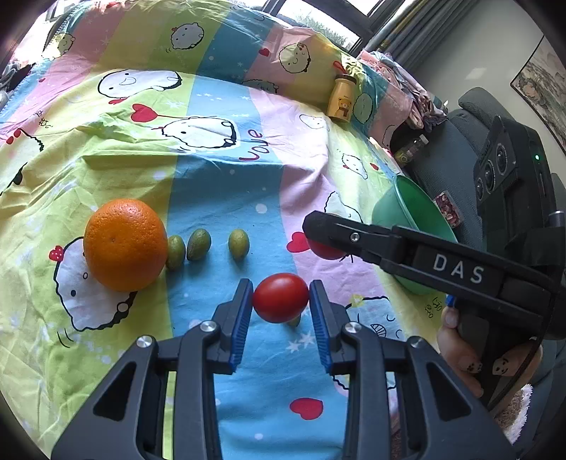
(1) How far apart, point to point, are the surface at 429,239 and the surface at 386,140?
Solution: 800 mm
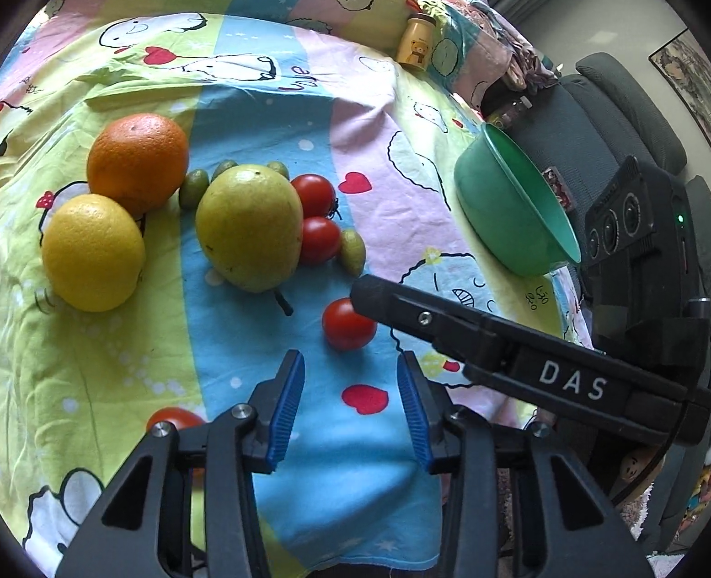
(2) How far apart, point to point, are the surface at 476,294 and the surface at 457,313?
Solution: 114 mm
